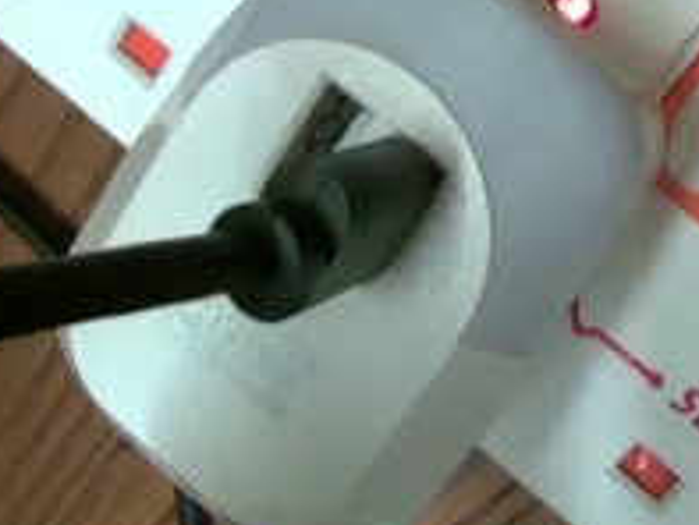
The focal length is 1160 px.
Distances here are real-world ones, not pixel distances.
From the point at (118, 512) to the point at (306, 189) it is 13 cm.
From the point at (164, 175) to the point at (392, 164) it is 3 cm.
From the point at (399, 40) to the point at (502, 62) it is 1 cm.
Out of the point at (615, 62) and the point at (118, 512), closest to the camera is the point at (615, 62).
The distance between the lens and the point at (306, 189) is 10 cm.
